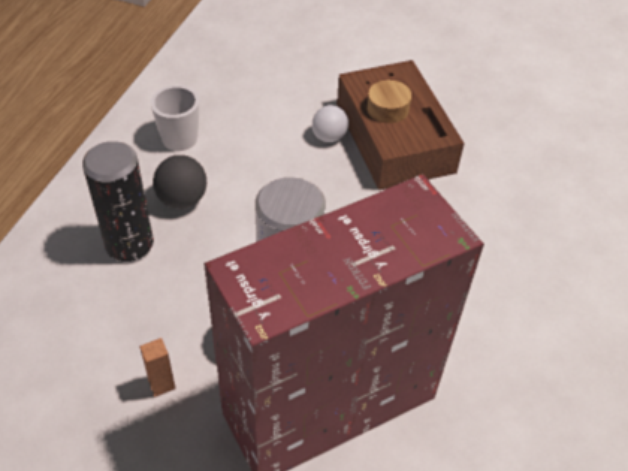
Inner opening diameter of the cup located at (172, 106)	5 cm
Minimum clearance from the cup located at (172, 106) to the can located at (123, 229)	11 cm
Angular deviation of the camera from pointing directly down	39°
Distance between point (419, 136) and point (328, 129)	11 cm
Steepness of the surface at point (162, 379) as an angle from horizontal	90°
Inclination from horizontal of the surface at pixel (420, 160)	89°
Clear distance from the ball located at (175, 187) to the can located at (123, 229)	3 cm
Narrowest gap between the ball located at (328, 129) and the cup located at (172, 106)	13 cm
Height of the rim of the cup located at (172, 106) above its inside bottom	6 cm
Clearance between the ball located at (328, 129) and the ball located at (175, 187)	15 cm
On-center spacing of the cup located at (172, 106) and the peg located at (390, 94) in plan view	24 cm
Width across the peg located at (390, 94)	5 cm
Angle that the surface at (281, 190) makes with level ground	0°
